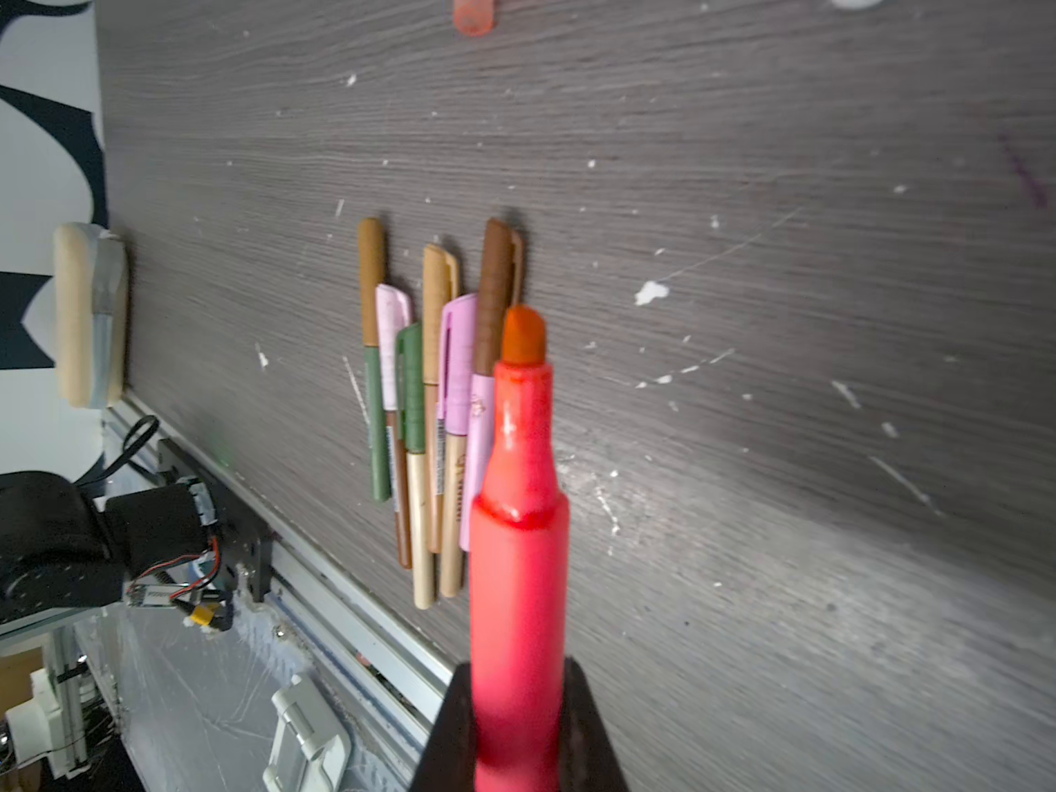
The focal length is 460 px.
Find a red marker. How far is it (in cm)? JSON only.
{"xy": [519, 514], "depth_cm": 6.2}
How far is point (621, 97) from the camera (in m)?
0.157
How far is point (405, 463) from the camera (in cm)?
23.7
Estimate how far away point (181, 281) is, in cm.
39.4
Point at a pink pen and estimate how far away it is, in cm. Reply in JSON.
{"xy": [458, 312], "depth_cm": 19.7}
